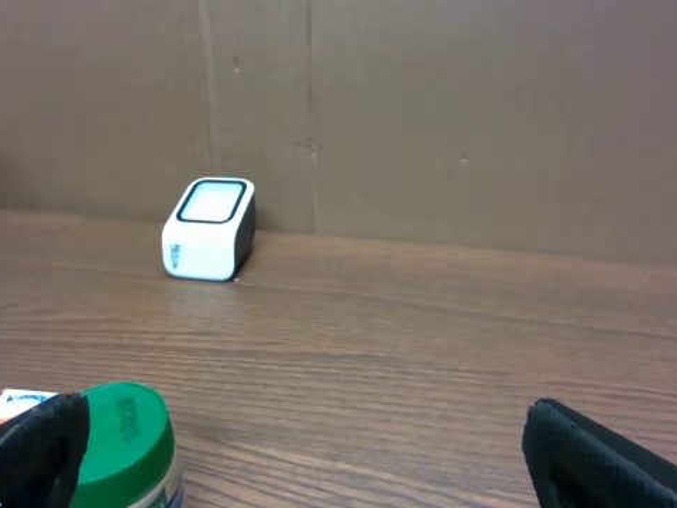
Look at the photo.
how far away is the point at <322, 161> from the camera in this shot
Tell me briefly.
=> The depth of the point at <322, 161> is 61.0 centimeters.
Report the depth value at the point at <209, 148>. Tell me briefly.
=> From the viewpoint of this photo, the point at <209, 148> is 63.5 centimeters away.
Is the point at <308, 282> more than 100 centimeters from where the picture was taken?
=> no
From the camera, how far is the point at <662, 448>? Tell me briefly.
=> The point at <662, 448> has a depth from the camera of 32.3 centimeters.
